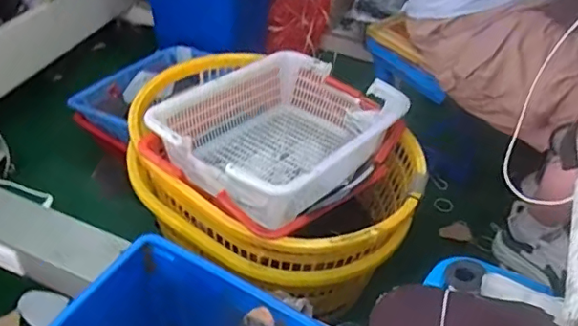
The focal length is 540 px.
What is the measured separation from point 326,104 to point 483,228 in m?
0.535

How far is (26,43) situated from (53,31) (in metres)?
0.093

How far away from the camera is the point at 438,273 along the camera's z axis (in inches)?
31.46

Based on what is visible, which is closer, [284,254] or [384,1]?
[284,254]

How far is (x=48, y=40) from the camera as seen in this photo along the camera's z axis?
4.925ft

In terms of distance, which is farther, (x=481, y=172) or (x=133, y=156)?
(x=481, y=172)

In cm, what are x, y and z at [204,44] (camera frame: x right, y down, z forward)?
(-25.0, -35.2, 160.9)

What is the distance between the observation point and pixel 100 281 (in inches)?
28.36

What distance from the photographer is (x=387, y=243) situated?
0.999m

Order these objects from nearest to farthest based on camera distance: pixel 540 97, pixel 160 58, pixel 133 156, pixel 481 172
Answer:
1. pixel 540 97
2. pixel 133 156
3. pixel 481 172
4. pixel 160 58

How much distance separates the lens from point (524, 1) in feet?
3.145

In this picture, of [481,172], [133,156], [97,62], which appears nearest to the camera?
[133,156]

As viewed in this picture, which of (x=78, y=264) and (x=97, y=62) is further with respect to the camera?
(x=97, y=62)

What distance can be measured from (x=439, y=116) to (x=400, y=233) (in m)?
0.531

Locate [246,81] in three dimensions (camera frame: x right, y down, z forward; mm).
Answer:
(-91, -172, 1149)

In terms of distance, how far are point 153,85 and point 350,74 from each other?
955mm

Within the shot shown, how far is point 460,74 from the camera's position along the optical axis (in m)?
0.970

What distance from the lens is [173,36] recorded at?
5.452 ft

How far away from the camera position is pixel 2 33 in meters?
1.355

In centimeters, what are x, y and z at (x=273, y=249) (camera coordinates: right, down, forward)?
(-2.6, 14.8, 92.1)

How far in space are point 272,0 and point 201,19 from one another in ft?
1.132

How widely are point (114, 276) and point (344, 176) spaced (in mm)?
513

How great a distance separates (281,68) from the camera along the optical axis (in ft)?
4.057
